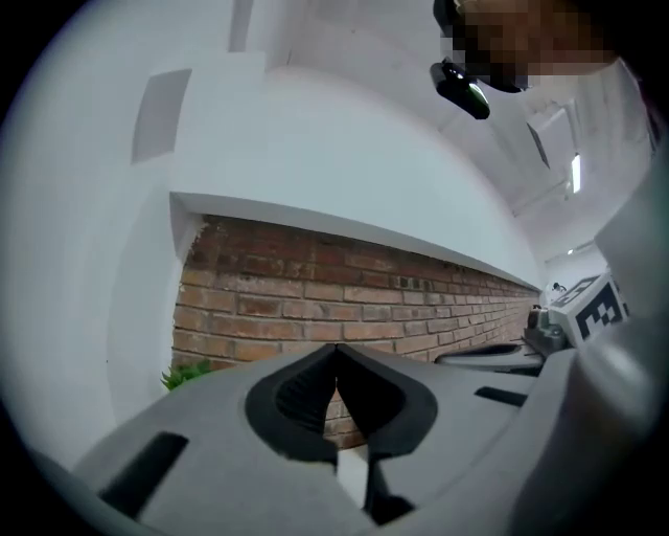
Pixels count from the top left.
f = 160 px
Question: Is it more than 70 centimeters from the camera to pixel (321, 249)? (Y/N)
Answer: N.

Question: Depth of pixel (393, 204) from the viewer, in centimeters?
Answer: Approximately 42.9 centimeters.

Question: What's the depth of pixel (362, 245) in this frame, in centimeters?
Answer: Approximately 55.5 centimeters.

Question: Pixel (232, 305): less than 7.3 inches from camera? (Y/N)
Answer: N.

